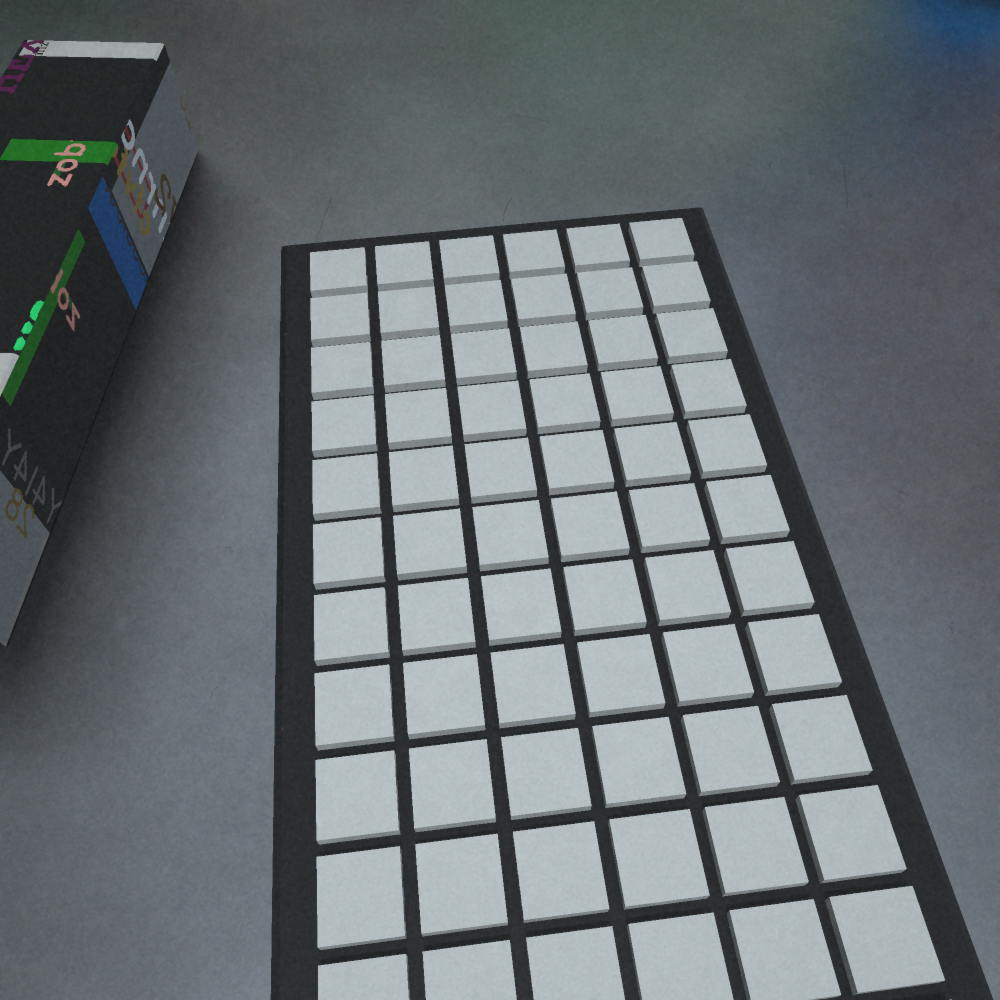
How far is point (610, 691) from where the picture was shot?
0.197 metres

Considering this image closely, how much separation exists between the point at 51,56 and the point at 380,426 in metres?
0.169

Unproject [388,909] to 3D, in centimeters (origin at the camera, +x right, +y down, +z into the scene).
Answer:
(-2.1, 7.6, 17.4)

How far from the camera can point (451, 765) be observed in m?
0.189

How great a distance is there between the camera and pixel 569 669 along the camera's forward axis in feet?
0.667

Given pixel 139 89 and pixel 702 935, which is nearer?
pixel 702 935

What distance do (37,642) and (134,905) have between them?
0.227 ft

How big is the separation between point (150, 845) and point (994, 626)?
0.198 meters

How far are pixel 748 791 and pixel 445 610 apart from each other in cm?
7.4

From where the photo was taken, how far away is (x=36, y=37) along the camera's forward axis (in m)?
0.370

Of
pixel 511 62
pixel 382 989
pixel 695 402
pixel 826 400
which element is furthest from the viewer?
pixel 511 62

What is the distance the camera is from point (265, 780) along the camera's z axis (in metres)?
0.205

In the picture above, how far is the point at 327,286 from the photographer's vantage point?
0.266 metres

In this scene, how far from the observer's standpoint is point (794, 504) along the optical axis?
22.6 centimetres

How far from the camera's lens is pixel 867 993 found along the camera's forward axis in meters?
0.168

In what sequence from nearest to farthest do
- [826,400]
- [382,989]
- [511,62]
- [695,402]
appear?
[382,989] → [695,402] → [826,400] → [511,62]

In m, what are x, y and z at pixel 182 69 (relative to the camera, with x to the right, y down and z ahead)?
(-0.121, -0.164, 0.357)

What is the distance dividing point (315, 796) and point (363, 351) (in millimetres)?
118

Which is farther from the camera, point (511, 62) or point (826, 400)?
point (511, 62)

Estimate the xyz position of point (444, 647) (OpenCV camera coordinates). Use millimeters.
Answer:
(-12, 32, 205)

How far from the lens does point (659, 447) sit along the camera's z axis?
0.763 ft

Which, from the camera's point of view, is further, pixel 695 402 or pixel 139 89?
pixel 139 89

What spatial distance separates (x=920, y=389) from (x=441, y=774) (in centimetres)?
17.4
